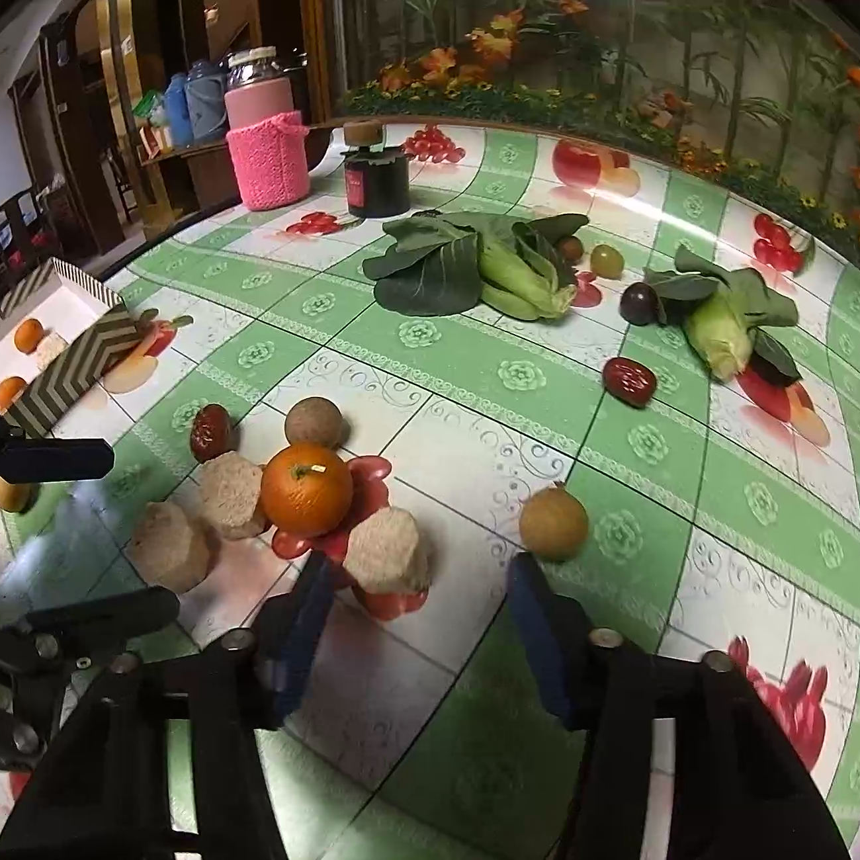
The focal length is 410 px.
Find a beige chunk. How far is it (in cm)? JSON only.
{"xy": [387, 550], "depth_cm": 11.6}
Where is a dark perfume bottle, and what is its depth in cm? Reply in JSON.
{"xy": [376, 169], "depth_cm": 27.5}
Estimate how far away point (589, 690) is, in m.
0.06
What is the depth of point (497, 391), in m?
0.18
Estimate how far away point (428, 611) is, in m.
0.12
